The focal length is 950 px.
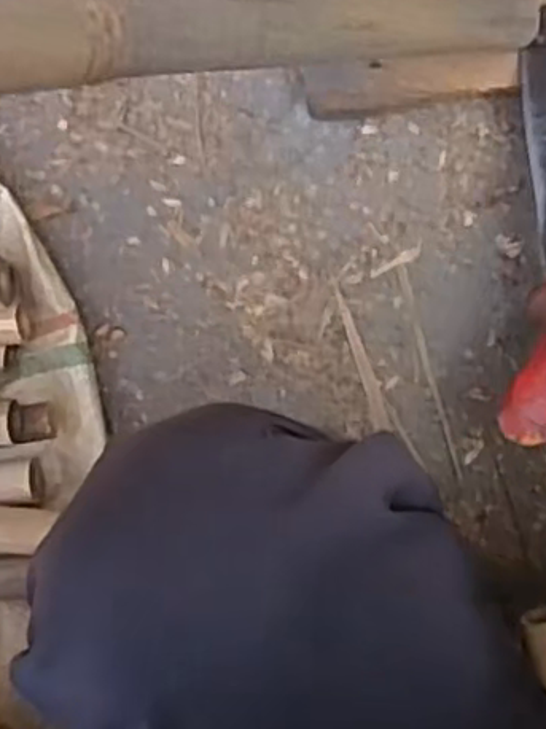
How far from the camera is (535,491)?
0.740 meters

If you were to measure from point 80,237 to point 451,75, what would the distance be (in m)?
0.303

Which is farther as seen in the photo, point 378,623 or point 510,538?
point 510,538

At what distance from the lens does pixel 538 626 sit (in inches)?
23.53

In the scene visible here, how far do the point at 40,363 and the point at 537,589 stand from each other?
42.5 cm

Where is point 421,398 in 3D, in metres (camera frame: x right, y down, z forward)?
(0.117, 0.027, 0.741)

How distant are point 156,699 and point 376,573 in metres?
0.087

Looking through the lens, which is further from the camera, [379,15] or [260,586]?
[379,15]

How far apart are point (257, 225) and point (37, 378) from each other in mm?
204

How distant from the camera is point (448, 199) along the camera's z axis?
73.6cm

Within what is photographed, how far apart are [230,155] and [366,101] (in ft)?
0.373

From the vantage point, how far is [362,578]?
0.330 meters

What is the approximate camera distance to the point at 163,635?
0.310 metres

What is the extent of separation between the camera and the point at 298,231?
0.744m

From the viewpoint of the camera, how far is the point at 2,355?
0.720m

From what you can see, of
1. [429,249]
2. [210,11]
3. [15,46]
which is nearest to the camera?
[15,46]

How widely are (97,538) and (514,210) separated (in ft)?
1.673

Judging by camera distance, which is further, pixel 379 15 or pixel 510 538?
pixel 510 538

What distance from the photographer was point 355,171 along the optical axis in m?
0.739

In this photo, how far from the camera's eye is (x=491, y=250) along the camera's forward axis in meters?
0.738

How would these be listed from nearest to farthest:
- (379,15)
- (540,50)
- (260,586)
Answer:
(260,586), (379,15), (540,50)

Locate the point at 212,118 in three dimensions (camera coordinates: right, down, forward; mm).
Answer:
(-45, -186, 741)

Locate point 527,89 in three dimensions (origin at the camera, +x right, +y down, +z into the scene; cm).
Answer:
(17.7, -19.0, 66.4)
